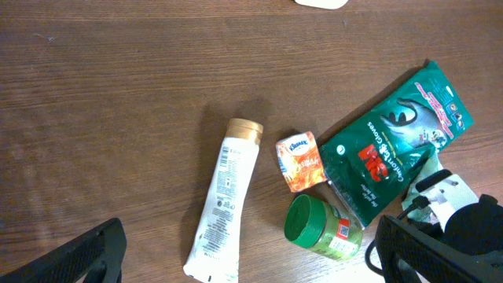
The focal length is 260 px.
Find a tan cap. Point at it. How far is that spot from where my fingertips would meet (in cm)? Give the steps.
Where the fingertips would meet: at (249, 232), depth ≈ 9.5 cm
Tan cap: at (244, 129), depth ≈ 32.2 cm
Forward = object depth − fingertip depth = 32.2 − 9.5 = 22.7 cm
Right of the fingertips ≈ -0.9 cm
Down from the fingertips ≈ -5.0 cm
Distance = √(forward² + right² + down²) = √(22.7² + (-0.9)² + (-5.0)²) = 23.3 cm
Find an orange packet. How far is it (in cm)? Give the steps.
Pixel: (301, 165)
Edges: (292, 136), (307, 187)
Size in pixels = √((307 − 292)² + (187 − 136)²) = 53 px
Physical size ≈ 7.3 cm
Distance from the camera = focal length × physical size / size in pixels = 260 × 7.3 / 53 = 35.8 cm
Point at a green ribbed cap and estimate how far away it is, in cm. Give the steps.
Pixel: (306, 217)
Edges: (296, 244), (314, 198)
Size in pixels = √((314 − 296)² + (244 − 198)²) = 49 px
Physical size ≈ 6.1 cm
Distance from the camera = focal length × physical size / size in pixels = 260 × 6.1 / 49 = 32.4 cm
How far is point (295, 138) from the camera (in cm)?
35.9
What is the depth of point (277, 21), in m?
0.397
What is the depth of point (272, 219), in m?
0.366
